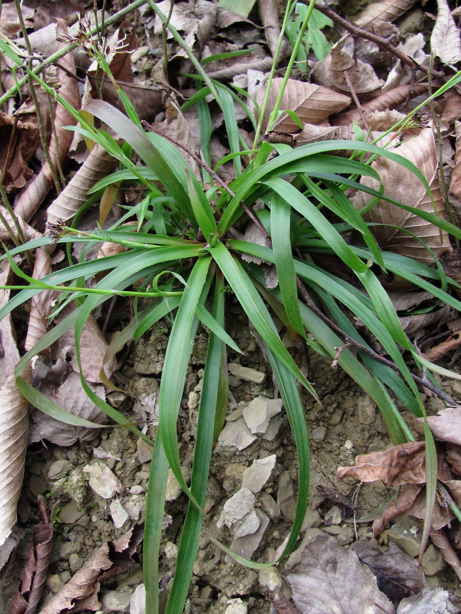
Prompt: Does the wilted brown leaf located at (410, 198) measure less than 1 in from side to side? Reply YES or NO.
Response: NO

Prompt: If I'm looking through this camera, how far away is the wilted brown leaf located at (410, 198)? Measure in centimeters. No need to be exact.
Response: 25 cm.

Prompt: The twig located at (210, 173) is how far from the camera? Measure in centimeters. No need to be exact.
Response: It's roughly 24 cm from the lens.

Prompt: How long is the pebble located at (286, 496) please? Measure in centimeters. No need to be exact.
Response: Somewhere around 2 cm.

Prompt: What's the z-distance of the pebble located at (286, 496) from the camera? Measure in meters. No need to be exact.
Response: It's about 0.24 m away.

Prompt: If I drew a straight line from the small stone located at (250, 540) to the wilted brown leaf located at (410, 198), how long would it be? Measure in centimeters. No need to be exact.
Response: They're about 17 cm apart.

